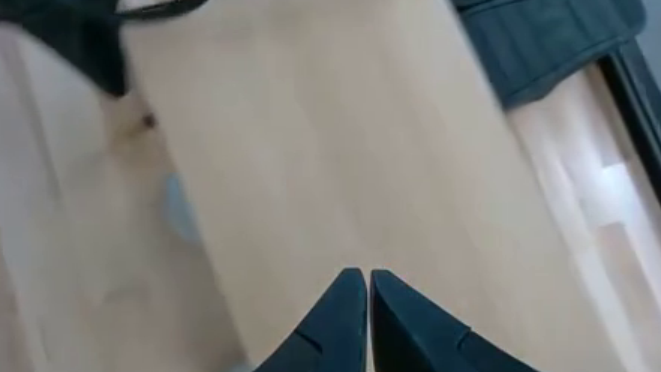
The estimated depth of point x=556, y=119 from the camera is 19.4 in.
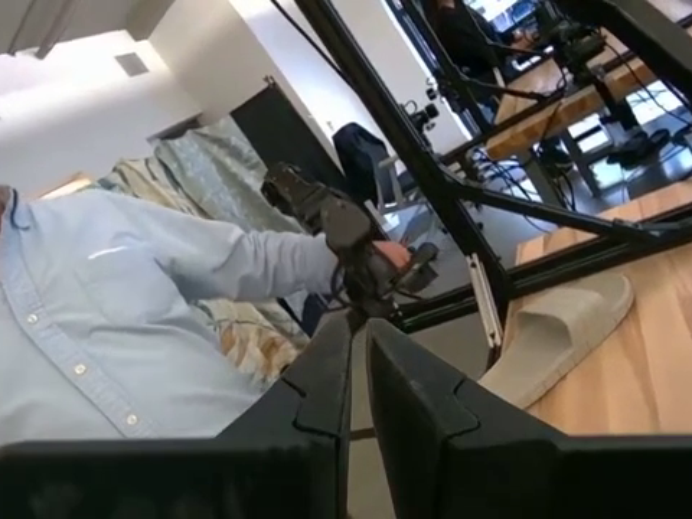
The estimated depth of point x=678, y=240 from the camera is 26.0 in.
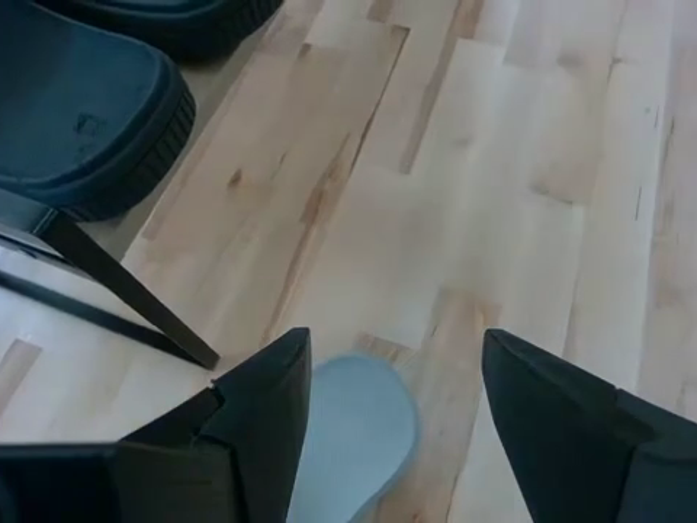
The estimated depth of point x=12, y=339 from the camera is 12.6 in.
